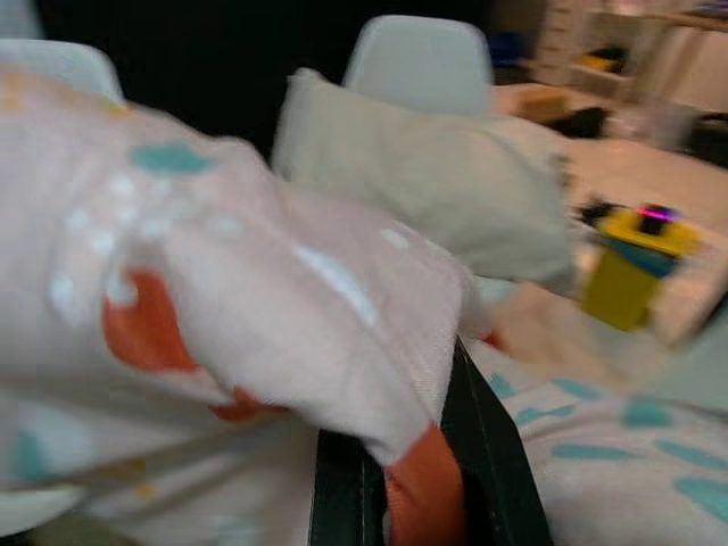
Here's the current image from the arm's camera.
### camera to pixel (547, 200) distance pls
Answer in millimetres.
Roughly 827 millimeters

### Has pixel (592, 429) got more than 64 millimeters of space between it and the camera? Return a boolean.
True

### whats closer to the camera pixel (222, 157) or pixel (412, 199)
Pixel (222, 157)

